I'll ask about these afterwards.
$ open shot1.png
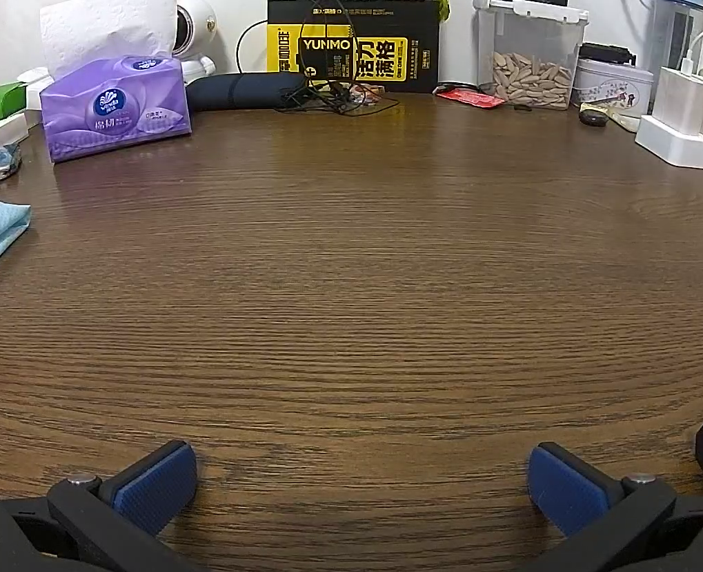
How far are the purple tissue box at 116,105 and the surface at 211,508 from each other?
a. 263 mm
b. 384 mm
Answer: b
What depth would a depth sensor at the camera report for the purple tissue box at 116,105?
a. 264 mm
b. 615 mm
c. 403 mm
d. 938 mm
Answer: c
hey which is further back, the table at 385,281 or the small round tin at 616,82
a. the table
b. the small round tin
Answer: b
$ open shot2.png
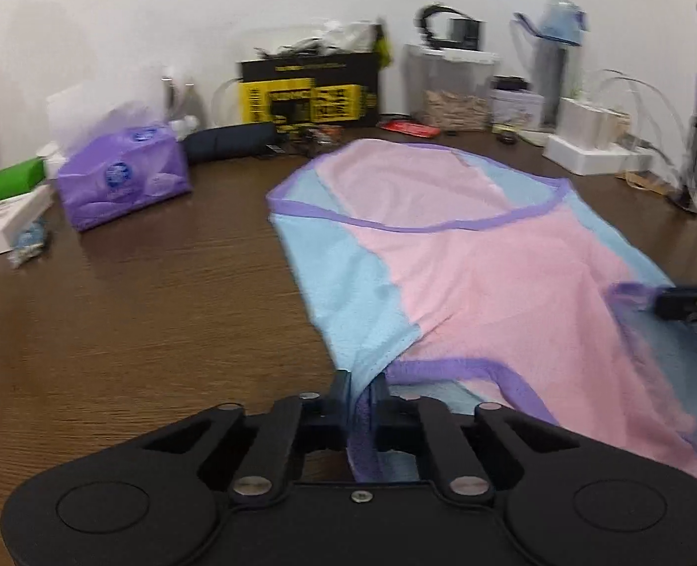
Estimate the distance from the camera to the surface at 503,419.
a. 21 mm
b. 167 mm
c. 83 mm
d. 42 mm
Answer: c
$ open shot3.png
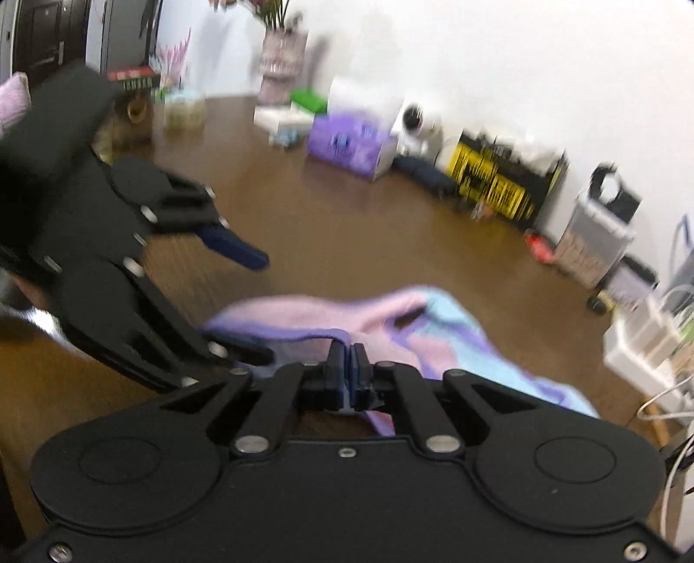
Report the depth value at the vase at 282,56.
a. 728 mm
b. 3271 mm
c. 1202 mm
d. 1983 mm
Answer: a
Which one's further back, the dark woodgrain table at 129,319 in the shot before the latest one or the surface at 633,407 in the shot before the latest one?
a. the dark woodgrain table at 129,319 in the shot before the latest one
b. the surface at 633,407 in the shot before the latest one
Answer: a
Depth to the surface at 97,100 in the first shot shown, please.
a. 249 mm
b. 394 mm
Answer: b
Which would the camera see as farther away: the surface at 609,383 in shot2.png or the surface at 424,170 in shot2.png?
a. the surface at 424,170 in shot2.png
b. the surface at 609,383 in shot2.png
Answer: a
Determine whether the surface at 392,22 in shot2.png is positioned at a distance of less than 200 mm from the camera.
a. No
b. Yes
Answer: a
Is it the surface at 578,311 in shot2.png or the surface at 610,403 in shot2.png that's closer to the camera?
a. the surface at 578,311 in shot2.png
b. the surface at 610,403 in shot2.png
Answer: b
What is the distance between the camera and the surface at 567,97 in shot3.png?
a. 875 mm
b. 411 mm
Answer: b
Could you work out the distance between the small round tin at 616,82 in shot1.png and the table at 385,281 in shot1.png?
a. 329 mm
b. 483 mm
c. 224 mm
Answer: b
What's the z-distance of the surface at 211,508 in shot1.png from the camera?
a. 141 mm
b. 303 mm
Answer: a
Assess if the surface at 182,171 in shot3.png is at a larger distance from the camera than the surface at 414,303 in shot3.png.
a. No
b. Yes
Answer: b
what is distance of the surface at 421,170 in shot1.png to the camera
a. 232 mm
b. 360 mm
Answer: b
